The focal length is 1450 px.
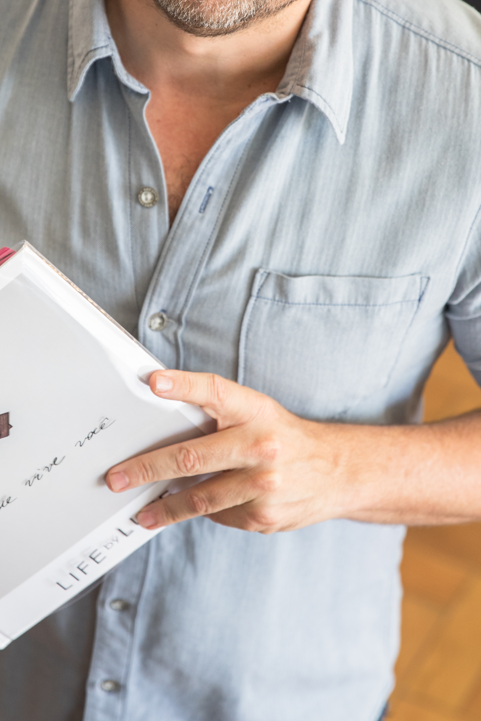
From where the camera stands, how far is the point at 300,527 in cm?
109

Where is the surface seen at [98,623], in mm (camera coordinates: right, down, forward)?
(-114, 209, 1188)

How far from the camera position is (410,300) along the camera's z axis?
42.0 inches

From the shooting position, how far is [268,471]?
3.22ft

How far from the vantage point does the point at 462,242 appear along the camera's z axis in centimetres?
104

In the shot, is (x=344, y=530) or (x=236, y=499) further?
(x=344, y=530)

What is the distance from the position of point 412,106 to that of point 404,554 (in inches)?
60.2

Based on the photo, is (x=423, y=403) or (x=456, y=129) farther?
(x=423, y=403)

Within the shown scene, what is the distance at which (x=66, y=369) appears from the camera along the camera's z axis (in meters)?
0.90

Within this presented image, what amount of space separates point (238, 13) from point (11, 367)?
0.29 metres

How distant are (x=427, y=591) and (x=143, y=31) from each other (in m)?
1.55

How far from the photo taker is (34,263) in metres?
0.84

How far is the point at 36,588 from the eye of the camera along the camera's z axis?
3.48 ft

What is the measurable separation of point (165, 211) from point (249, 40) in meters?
0.14

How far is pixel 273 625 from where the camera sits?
1195 millimetres

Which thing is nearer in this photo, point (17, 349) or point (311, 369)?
point (17, 349)

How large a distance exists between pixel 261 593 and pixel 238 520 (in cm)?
17

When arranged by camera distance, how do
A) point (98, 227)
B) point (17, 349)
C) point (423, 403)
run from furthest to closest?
point (423, 403) → point (98, 227) → point (17, 349)

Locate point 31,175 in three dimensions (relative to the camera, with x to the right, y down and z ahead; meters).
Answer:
(-0.16, -0.14, 1.08)

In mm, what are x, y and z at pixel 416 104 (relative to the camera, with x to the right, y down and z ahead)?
(126, -183, 1033)

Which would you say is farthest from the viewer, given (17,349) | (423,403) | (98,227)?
(423,403)

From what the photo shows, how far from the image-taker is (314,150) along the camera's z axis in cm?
104

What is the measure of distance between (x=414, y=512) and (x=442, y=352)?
0.45 ft
